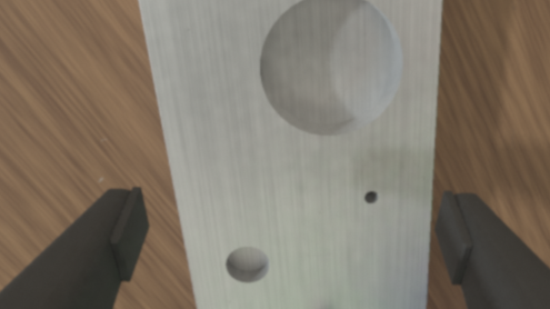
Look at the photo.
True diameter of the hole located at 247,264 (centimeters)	1.4 cm
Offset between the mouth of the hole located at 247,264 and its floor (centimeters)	0.7 cm
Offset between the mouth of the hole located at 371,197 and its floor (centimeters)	0.6 cm
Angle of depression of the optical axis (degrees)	67 degrees
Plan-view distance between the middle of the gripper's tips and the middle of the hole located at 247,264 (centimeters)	4.0 cm
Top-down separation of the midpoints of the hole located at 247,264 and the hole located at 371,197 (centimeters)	4.5 cm
